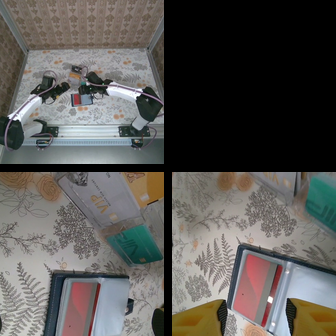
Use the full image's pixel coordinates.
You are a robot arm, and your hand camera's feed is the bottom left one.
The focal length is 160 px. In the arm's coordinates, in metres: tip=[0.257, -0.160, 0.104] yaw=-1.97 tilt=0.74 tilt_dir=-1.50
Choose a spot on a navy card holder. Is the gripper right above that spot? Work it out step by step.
Navy card holder: pixel (48, 317)
Going straight down, the gripper lands at: (21, 283)
Error right in the image ≈ 0.029 m
Error up in the image ≈ -0.048 m
Image right, in the arm's axes = (cos(yaw), sin(yaw)) = (cos(-1.97), sin(-1.97)) = (-0.389, -0.921)
Image up, in the arm's axes = (-sin(yaw), cos(yaw)) = (0.921, -0.389)
Move = error right * image right + error up * image up = 0.029 * (-0.389, -0.921) + (-0.048) * (0.921, -0.389) = (-0.055, -0.008) m
New position = tip + move = (0.257, -0.160) + (-0.055, -0.008) = (0.202, -0.168) m
Distance to move = sqrt((-0.055)^2 + (-0.008)^2) = 0.056 m
Lined up (within 0.02 m)? 0.056 >= 0.02, so no
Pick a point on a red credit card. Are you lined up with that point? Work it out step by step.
Red credit card: pixel (79, 309)
Going straight down, the gripper lands at: (21, 283)
Error right in the image ≈ 0.070 m
Error up in the image ≈ -0.048 m
Image right, in the arm's axes = (cos(yaw), sin(yaw)) = (cos(-1.97), sin(-1.97)) = (-0.389, -0.921)
Image up, in the arm's axes = (-sin(yaw), cos(yaw)) = (0.921, -0.389)
Move = error right * image right + error up * image up = 0.070 * (-0.389, -0.921) + (-0.048) * (0.921, -0.389) = (-0.071, -0.046) m
New position = tip + move = (0.257, -0.160) + (-0.071, -0.046) = (0.186, -0.206) m
Distance to move = sqrt((-0.071)^2 + (-0.046)^2) = 0.085 m
Lined up (within 0.02 m)? 0.085 >= 0.02, so no
